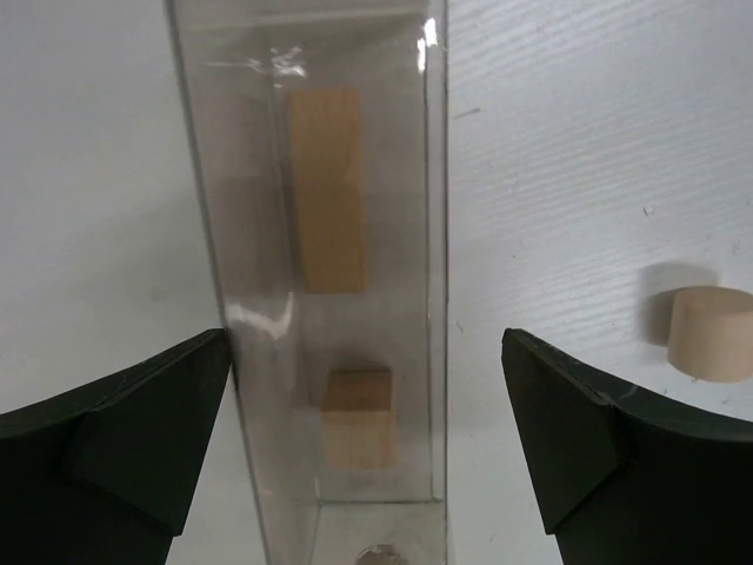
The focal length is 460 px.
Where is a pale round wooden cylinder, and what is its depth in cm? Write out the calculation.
Position in the image: (712, 317)
Edge pixels: (710, 286), (710, 380)
Size in the image = 380 - 286 = 94 px
True size ≈ 3.8 cm
Distance from the camera = focal length * true size / size in the image = 460 * 3.8 / 94 = 18.6 cm
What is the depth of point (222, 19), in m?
0.16
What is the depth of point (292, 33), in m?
0.16
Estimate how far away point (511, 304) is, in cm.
19.7
